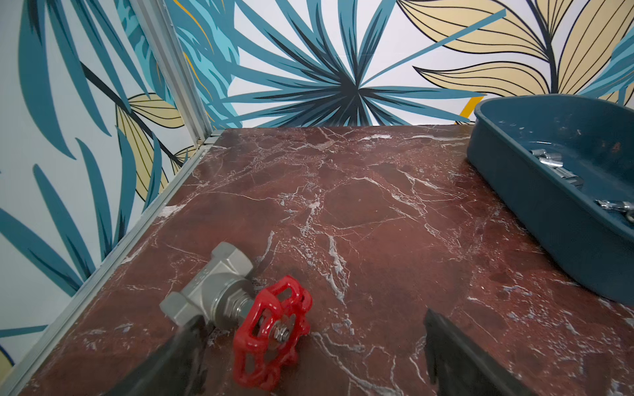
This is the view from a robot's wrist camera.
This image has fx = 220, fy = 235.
The distance from the gripper fingertips to the valve at (219, 296) is what?
(A) 93 millimeters (B) 468 millimeters (C) 273 millimeters (D) 159 millimeters
(A) 93 millimeters
